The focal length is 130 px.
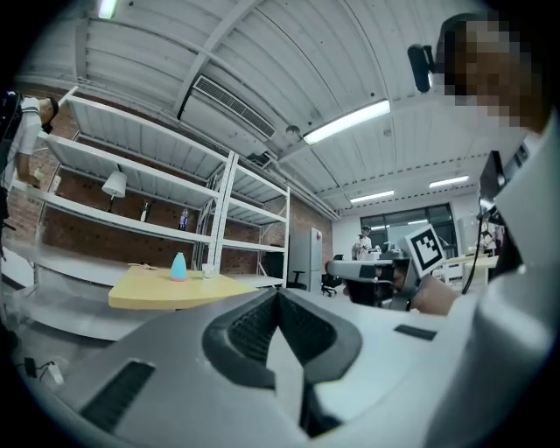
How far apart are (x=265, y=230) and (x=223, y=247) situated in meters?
0.793

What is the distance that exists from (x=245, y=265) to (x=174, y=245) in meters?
1.078

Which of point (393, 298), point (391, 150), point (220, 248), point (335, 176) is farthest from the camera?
point (335, 176)

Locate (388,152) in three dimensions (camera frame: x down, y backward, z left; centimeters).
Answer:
(-143.5, -201.7, -218.6)

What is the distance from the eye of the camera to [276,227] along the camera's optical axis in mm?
2731

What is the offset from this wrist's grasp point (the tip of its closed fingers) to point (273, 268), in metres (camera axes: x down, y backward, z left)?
(0.702, -2.073, 0.105)

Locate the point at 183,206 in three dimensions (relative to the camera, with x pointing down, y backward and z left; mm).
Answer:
(-215, -1449, 1207)

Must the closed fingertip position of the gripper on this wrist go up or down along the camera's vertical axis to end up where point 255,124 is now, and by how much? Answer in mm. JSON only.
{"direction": "up", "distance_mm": 1424}

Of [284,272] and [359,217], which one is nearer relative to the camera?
[284,272]

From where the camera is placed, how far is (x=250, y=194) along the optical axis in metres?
2.080

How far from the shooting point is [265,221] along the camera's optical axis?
2.033 meters

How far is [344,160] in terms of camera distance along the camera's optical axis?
2485 mm

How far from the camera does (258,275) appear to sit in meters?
1.935

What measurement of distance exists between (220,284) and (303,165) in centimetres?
284.9

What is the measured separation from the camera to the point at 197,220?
5.141ft

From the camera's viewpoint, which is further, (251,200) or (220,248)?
(251,200)

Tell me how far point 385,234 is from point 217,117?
5757mm

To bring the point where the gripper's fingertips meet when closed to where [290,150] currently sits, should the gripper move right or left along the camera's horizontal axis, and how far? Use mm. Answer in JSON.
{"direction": "right", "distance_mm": 193}

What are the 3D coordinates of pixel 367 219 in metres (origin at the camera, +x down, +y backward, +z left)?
(-0.190, -4.650, -3.506)

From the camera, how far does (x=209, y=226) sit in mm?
1690

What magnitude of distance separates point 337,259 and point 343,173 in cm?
205.8

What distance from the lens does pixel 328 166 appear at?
274.5 centimetres

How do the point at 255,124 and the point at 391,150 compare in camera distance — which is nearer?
the point at 255,124

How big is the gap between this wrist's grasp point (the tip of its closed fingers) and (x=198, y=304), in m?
0.456

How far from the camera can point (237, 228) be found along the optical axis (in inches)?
79.79

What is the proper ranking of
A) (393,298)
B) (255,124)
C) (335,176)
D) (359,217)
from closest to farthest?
1. (393,298)
2. (255,124)
3. (335,176)
4. (359,217)

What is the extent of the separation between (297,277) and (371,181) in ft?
9.689
